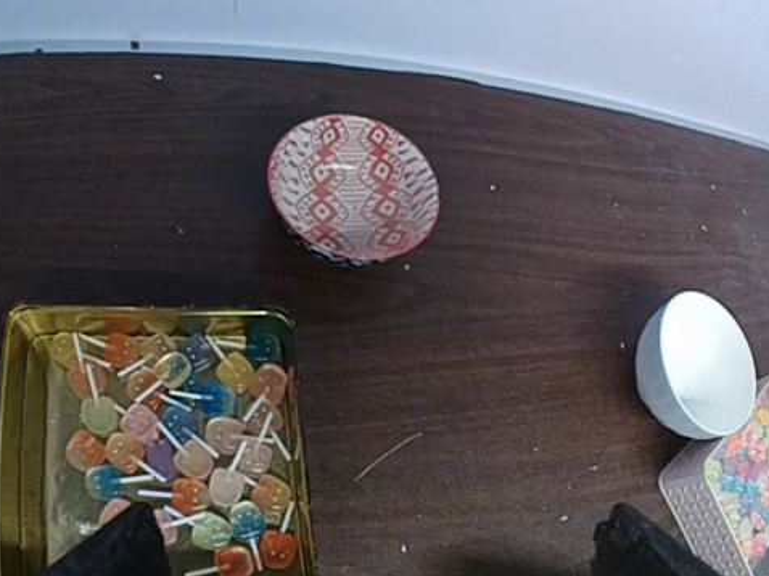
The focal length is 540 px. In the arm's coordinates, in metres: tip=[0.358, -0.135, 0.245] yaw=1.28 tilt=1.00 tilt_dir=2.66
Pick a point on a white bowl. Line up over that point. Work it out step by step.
White bowl: at (695, 366)
Where the gripper would land: (272, 546)
Offset right in the image ~ 0.343 m
Offset up in the image ~ 0.132 m
Image right, in the arm's axes = (cos(yaw), sin(yaw)) = (cos(1.28), sin(1.28)) = (0.287, 0.958)
Image up, in the arm's axes = (-sin(yaw), cos(yaw)) = (-0.958, 0.287)
Move = offset right * image right + offset up * image up = 0.343 * (0.287, 0.958) + 0.132 * (-0.958, 0.287) = (-0.028, 0.366) m
Target = tip + move = (0.358, -0.135) + (-0.028, 0.366) = (0.330, 0.231) m
Distance to move = sqrt((-0.028)**2 + 0.366**2) = 0.367 m
Lined up before the move (within 0.02 m)? 0.367 >= 0.02, so no
